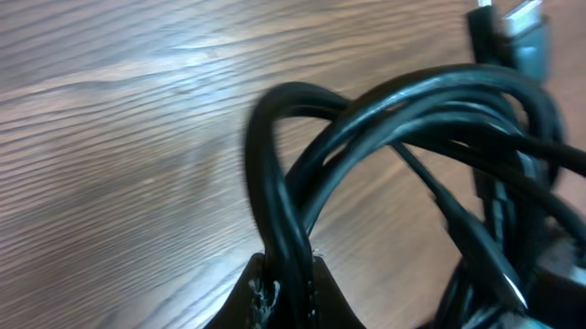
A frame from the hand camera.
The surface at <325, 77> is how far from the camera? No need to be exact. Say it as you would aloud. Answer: twenty-seven centimetres
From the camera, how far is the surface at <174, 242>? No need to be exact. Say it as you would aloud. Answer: twenty-three centimetres
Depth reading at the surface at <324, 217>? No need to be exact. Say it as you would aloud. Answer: twenty-eight centimetres
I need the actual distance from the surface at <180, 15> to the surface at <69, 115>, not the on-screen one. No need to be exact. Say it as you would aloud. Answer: ten centimetres
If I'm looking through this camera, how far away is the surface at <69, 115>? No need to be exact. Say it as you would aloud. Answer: twenty centimetres
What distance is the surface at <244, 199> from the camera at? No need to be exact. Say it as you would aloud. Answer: twenty-five centimetres
